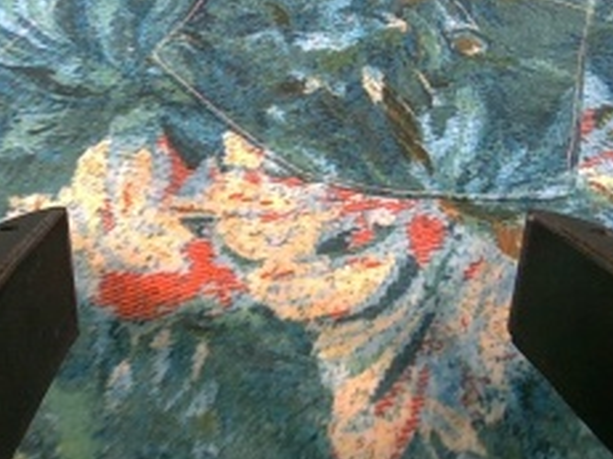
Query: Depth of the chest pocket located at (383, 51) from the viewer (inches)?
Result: 6.1 inches.
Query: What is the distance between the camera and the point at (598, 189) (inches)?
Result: Its depth is about 5.7 inches.
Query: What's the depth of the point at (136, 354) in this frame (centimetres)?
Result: 11.2 centimetres or so.
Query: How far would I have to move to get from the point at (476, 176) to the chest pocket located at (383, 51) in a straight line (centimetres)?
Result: My estimate is 4.2 centimetres.
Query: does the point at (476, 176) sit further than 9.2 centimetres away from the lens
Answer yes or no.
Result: Yes.
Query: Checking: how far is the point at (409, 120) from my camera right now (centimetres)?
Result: About 14.6 centimetres from the camera.
